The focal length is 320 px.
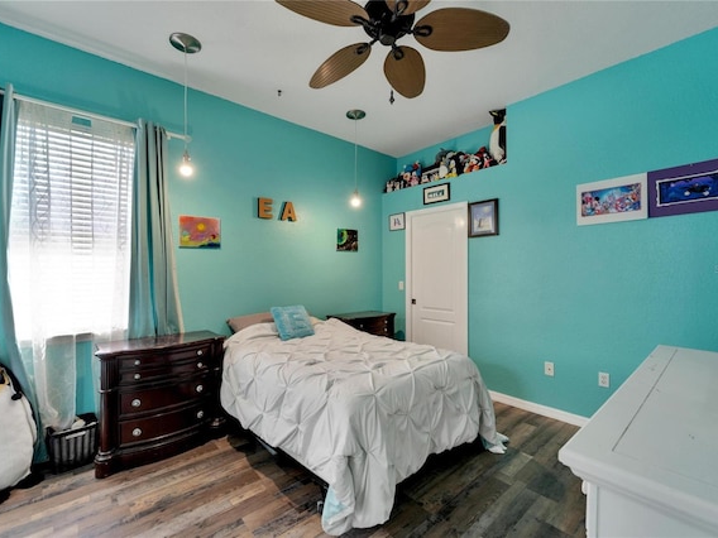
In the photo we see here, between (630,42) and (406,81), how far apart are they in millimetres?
1720

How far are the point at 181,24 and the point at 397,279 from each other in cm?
336

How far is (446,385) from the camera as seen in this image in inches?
82.9

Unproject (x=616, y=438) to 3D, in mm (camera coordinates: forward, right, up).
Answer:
(791, 630, -417)

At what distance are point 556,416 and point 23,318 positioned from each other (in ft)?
13.9

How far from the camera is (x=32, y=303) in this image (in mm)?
2100

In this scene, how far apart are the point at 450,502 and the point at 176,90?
3.75m

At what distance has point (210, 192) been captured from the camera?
2974mm

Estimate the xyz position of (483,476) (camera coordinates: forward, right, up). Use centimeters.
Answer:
(209, 81, -135)

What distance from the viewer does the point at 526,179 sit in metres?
3.11

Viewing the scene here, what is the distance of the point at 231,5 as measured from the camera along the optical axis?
1971 millimetres

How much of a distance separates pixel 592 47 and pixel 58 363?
4480 millimetres

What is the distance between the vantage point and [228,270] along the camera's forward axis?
3085mm

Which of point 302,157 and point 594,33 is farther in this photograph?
point 302,157

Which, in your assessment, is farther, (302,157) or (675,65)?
(302,157)

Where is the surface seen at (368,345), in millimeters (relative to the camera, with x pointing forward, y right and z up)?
(2593, 73, -622)

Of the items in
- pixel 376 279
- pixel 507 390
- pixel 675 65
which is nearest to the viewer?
pixel 675 65

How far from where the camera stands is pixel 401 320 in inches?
171

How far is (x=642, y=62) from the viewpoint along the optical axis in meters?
2.47

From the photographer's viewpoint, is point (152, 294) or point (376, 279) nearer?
point (152, 294)

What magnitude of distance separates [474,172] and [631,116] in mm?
1321

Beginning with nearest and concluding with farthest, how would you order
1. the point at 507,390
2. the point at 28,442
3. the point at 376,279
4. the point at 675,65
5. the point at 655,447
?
the point at 655,447
the point at 28,442
the point at 675,65
the point at 507,390
the point at 376,279

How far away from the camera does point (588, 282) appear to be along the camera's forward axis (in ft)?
8.98
